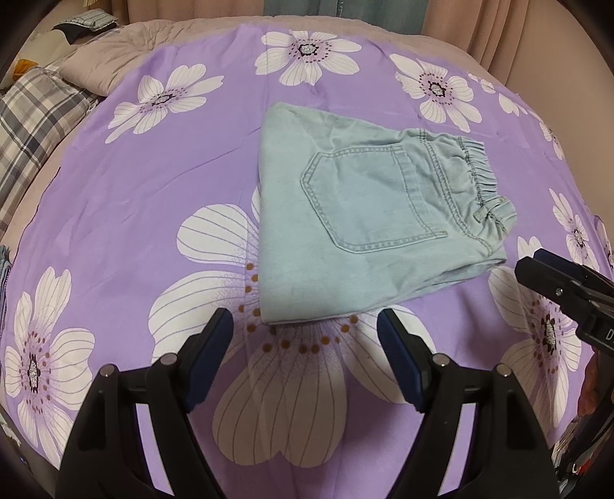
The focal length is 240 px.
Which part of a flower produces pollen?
The anther
What's the depth of the folded pants seen at (368, 219) in this frame, in cm?
18.2 centimeters.
So how far away from us is the point at (171, 213) in this picture, in cm?
19.4 centimeters.
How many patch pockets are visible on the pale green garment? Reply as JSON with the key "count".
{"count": 1}
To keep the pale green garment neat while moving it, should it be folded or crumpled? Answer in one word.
Folded
how far away is the point at (467, 276) from the folded pants seen at (368, 219)
[cm]
10.4 centimeters.
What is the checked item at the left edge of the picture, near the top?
A plaid pillow
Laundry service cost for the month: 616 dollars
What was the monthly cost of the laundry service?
616 dollars
which one is more distant the point at (470, 308) or the point at (223, 68)
The point at (223, 68).
